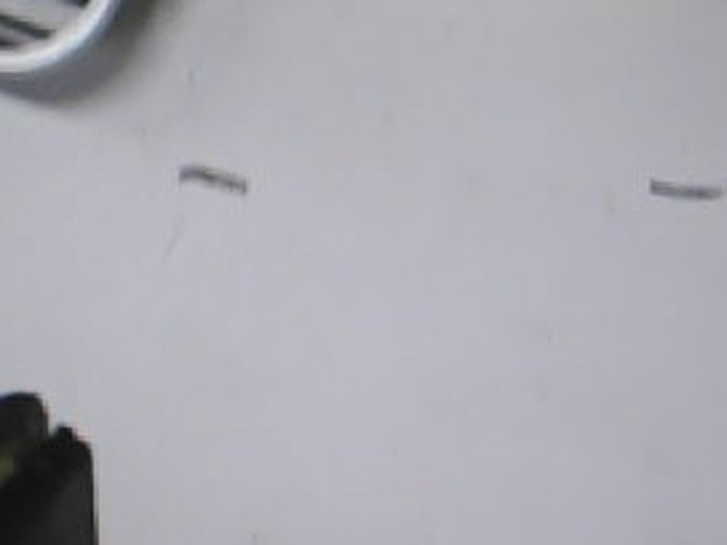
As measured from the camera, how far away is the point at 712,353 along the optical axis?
25.4 centimetres

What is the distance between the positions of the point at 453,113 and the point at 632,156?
38 mm

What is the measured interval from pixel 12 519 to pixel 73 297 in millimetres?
174

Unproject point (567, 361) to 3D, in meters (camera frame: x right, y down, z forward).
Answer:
(0.040, 0.017, 0.257)

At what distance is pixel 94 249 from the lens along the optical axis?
0.900 feet

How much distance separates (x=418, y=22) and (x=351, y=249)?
0.171 ft

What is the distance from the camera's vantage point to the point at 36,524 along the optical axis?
10.7 centimetres

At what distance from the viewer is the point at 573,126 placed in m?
0.269

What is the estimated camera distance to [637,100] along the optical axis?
26.9cm

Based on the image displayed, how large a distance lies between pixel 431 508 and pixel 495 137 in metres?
0.075

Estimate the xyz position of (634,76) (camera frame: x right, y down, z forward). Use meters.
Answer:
(0.057, -0.041, 0.270)

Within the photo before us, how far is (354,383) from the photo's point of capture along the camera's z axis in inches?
10.27

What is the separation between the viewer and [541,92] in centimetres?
27.1

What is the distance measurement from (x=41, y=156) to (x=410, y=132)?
0.078 m

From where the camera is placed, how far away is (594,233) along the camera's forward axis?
10.34 inches

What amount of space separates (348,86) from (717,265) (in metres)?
0.085

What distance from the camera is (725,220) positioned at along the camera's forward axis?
10.23 inches

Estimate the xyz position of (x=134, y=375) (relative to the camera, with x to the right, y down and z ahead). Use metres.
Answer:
(-0.045, 0.020, 0.267)
